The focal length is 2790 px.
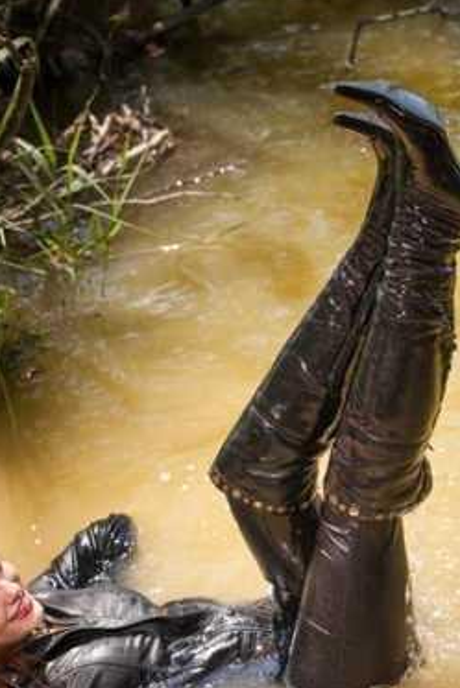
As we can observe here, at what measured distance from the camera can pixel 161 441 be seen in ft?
23.6

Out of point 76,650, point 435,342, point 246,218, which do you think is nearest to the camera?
point 435,342

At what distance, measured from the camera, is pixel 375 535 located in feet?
15.8

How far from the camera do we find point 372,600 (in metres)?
4.93

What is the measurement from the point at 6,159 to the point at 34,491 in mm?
1758

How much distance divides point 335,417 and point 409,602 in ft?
1.55

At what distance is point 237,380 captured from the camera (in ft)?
24.4

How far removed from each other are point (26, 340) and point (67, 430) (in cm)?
70

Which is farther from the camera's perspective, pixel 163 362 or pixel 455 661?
pixel 163 362

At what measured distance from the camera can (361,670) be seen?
5170 millimetres

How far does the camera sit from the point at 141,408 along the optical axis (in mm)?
7444

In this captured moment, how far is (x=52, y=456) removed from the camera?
23.9 feet

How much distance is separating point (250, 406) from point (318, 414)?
0.17 metres

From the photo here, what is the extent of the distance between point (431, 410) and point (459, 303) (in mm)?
3106

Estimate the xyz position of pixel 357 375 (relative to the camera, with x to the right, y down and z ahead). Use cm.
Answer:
(21, 5, 459)

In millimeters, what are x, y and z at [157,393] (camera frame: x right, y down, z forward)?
(-194, 135, 7510)

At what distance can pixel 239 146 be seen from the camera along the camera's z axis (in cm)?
973

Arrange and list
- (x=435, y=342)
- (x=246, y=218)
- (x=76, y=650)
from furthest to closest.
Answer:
(x=246, y=218)
(x=76, y=650)
(x=435, y=342)

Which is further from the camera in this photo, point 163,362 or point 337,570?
point 163,362

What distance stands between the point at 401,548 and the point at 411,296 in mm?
672

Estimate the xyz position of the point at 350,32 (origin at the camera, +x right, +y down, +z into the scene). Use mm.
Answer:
(477, -1242, 11113)

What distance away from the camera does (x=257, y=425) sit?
16.1 feet

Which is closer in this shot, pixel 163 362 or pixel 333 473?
pixel 333 473
